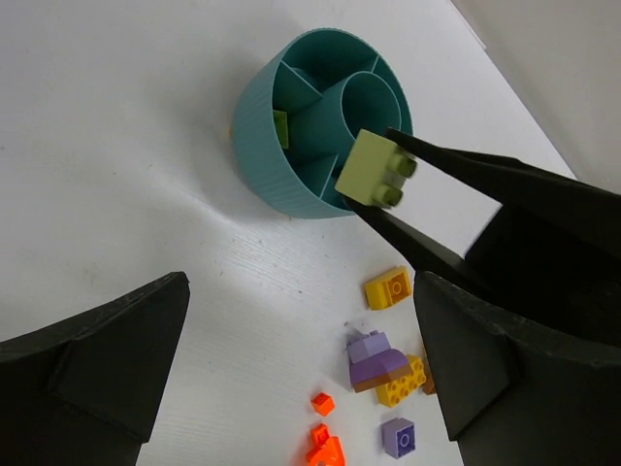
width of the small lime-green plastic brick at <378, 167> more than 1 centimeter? yes
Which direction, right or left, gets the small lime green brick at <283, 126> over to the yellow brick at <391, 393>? right
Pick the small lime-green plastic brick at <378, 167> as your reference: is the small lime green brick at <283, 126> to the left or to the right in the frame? left
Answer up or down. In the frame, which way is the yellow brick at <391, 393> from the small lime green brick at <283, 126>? down
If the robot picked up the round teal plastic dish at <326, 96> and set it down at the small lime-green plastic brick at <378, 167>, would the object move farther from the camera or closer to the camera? closer
